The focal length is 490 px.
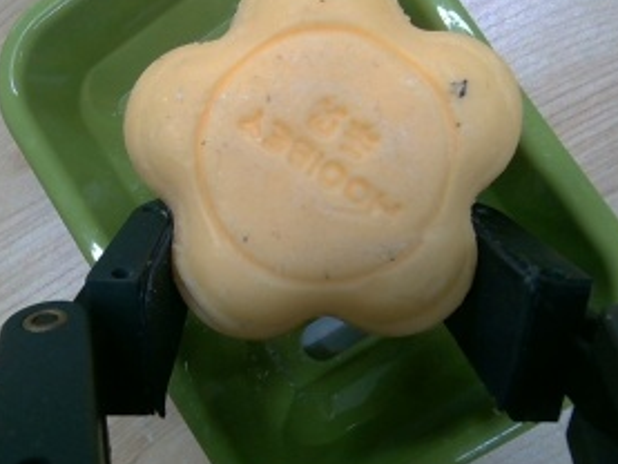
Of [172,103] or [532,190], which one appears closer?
[172,103]

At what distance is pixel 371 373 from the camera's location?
0.408ft

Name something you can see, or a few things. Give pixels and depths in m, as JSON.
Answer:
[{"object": "orange flower-shaped soap", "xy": [322, 152], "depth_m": 0.067}, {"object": "green soap dish", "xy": [47, 59], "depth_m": 0.098}]

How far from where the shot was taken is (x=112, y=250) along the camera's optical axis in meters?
0.07

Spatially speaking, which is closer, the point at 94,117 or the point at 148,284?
the point at 148,284

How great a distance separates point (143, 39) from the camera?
11.4cm

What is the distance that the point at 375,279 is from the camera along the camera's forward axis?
7.0 centimetres

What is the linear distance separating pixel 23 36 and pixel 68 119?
2.0 centimetres

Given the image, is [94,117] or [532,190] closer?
[532,190]

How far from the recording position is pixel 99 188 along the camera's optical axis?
0.340ft

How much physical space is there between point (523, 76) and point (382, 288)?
0.09 metres

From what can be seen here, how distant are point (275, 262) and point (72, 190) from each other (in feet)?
0.17

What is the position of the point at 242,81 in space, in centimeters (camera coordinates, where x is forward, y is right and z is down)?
(6.7, -0.9, -2.1)

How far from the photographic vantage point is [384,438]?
105mm

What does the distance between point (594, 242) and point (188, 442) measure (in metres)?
0.11

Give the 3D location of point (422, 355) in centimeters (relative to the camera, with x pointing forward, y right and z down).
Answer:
(11.8, 2.6, 2.9)

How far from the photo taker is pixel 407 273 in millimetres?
71

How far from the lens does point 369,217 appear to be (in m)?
0.07
